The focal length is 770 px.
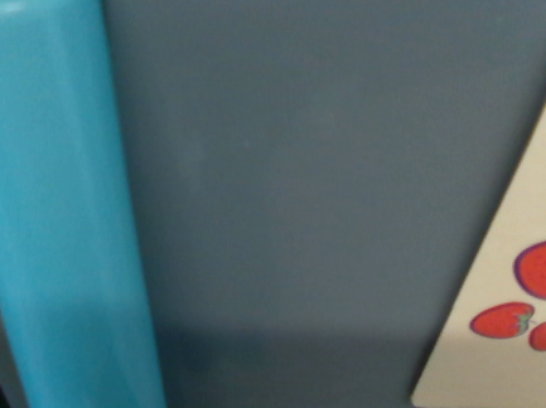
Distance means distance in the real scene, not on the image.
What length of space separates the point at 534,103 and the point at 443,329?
0.04 m

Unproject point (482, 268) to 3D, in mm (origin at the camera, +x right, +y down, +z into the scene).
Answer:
(34, 11, 127)

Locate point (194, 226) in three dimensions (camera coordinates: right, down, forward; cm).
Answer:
(-1.2, 0.3, 11.6)

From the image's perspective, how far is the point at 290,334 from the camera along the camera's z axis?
131 mm

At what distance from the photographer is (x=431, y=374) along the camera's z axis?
0.463 feet

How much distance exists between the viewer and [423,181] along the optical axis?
0.380 feet

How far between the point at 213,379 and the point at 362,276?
3.4 centimetres

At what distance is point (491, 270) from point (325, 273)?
27 millimetres

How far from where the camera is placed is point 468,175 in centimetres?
11.6

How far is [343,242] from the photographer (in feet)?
0.40

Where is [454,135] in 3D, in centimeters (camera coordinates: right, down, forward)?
(2.6, -1.0, 11.2)

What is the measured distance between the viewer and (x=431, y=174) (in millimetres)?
115

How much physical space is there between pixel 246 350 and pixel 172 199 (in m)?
0.04

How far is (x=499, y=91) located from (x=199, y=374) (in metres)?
0.07

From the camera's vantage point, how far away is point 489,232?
4.81 inches

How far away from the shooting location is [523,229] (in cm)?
12.3

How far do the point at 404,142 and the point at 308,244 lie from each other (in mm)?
22

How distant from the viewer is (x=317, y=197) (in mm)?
115
